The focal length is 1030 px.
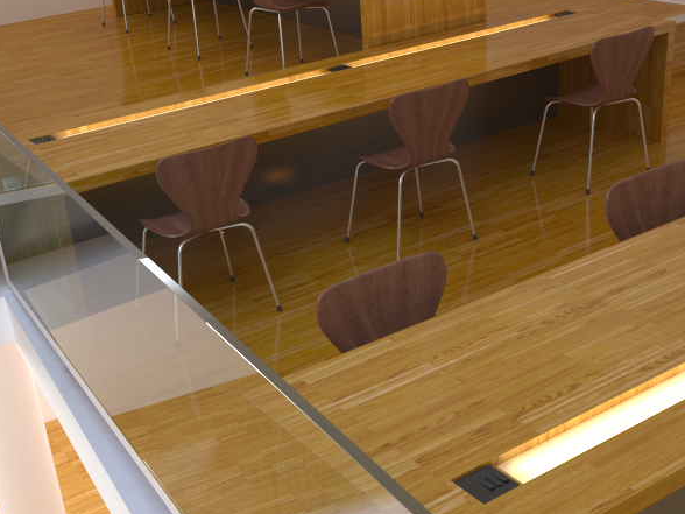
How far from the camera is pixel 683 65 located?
21.2ft

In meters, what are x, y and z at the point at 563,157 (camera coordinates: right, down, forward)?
(1.11, -0.49, 5.24)

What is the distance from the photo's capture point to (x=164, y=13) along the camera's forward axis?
24.9 ft

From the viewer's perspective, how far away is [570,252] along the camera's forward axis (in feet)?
13.8

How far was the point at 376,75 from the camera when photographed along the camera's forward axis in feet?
15.0

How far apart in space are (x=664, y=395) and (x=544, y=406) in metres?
0.26

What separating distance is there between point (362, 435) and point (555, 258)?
230 cm

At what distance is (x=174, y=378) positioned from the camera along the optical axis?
2.49 m

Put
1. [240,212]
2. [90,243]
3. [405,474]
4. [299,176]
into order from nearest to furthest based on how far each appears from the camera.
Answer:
[405,474] → [90,243] → [240,212] → [299,176]

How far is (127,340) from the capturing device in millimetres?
2805

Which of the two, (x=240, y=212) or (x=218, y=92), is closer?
(x=240, y=212)

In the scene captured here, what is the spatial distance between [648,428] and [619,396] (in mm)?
126

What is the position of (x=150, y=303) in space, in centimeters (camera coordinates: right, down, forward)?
(-46, 11, 249)

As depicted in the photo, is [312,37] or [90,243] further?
[312,37]

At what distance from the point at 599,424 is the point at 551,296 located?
532 millimetres

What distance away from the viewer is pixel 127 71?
600cm

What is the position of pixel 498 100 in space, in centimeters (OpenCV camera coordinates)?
(83, -83, 560)

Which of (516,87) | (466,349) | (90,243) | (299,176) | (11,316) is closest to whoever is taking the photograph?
(466,349)

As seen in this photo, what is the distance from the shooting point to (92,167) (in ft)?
12.1

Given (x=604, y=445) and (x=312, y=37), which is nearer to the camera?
(x=604, y=445)

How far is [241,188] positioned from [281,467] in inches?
71.5

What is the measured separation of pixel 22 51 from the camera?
6.72 meters

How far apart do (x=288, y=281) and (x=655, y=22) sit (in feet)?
7.71
